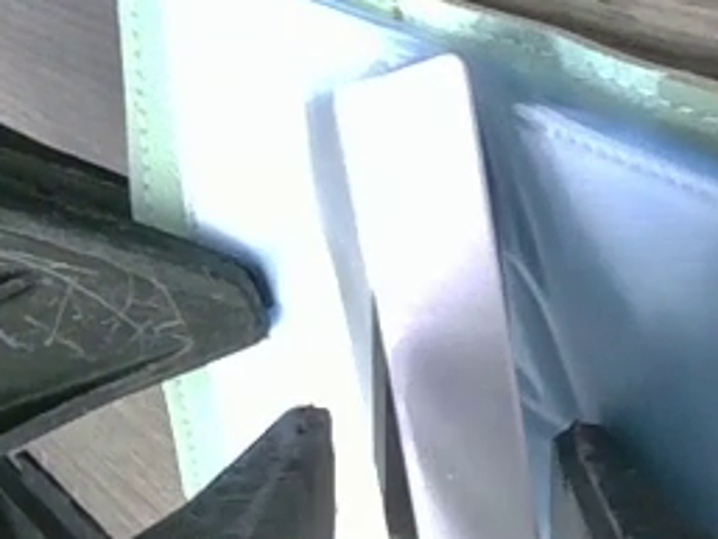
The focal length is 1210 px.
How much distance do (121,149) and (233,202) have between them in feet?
0.22

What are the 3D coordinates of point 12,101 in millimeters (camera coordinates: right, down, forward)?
(-79, -38, 288)

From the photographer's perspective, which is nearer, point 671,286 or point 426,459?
point 671,286

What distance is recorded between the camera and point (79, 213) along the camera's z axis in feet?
0.61

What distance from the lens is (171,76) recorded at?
18.8 cm

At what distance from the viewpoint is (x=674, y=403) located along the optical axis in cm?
12.5

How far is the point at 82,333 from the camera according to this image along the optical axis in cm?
19.3

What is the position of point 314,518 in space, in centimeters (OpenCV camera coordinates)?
(-0.5, 2.9, 13.9)

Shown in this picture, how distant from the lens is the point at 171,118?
19.1 centimetres

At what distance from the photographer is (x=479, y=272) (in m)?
0.14

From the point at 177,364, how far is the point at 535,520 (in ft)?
0.23

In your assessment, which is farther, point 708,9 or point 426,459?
point 426,459

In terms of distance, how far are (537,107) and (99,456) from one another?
252mm

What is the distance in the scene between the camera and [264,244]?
185mm

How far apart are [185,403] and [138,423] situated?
0.10m

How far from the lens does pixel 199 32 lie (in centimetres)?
18.0

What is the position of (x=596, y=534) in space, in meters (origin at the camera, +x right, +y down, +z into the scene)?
(0.022, 0.025, 0.110)

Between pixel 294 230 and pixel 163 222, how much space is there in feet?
0.10

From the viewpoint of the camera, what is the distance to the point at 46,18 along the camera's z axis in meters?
0.25

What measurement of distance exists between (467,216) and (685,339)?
0.03 metres
